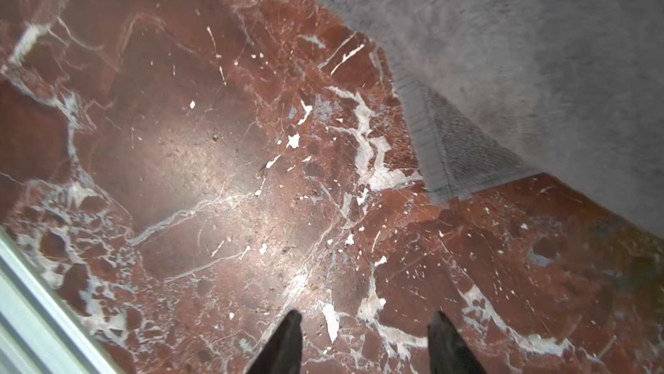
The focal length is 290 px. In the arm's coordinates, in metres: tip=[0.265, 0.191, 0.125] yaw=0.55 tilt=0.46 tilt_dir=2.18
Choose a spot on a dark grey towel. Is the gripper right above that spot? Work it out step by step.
Dark grey towel: at (543, 28)
Spot straight below the gripper: (363, 229)
Gap right in the picture ≈ 0.074 m
Gap up in the picture ≈ 0.099 m
Picture right, in the arm's axes = (cos(yaw), sin(yaw)) = (cos(0.55), sin(0.55)) = (0.853, 0.523)
Picture up, in the arm's axes = (-sin(yaw), cos(yaw)) = (-0.523, 0.853)
Move = gap right · picture right + gap up · picture up = 0.074 · (0.853, 0.523) + 0.099 · (-0.523, 0.853) = (0.011, 0.123) m
Target = tip + move = (0.265, 0.191) + (0.011, 0.123) = (0.276, 0.314) m
Distance to move = √(0.011² + 0.123²) = 0.123 m
Lined up (within 0.02 m)? 0.123 ≥ 0.02, so no
